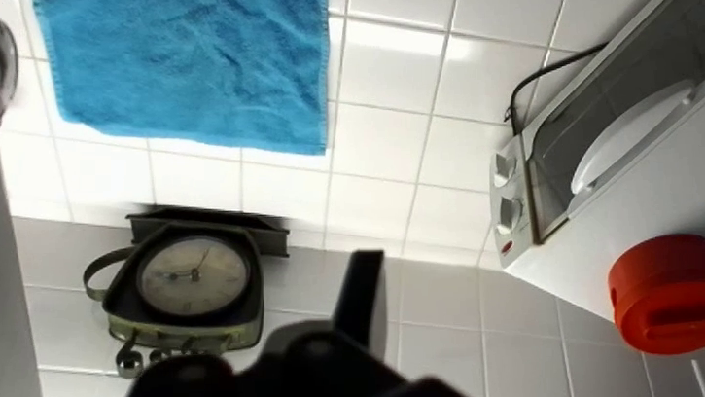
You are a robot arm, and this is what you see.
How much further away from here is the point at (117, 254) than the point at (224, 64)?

0.121 m.

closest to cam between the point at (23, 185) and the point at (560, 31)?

The point at (560, 31).

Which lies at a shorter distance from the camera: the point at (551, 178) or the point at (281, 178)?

The point at (551, 178).

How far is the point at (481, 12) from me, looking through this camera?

0.738 m.

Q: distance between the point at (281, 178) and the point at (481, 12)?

0.340 m.

